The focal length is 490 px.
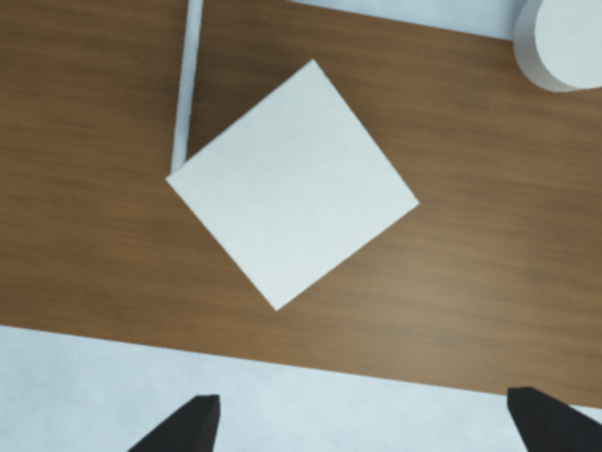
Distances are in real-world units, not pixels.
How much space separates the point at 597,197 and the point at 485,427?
155mm

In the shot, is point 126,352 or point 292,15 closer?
point 292,15

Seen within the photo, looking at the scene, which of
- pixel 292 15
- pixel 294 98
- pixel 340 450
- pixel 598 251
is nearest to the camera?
pixel 294 98

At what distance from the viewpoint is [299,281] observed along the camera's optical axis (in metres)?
0.215

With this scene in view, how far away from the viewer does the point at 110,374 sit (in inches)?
11.86

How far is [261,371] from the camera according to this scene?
30.0 centimetres

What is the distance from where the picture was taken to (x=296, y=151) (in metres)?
0.204

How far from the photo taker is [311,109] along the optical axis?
0.659 feet

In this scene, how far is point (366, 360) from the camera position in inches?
11.65

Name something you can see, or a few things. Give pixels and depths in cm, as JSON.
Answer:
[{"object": "box", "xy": [294, 186], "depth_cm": 20.7}, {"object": "cap", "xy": [580, 42], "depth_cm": 23.5}]

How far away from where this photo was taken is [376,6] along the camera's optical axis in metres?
0.259

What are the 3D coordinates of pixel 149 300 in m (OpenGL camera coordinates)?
(-0.088, -0.043, -0.289)

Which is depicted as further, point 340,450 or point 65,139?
point 340,450

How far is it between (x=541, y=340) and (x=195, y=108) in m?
0.243

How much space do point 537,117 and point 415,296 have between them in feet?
0.397

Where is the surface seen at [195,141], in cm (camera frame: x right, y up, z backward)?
(-5.8, 4.6, -27.1)

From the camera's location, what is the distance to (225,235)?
0.211 metres

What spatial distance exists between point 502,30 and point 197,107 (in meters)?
0.169
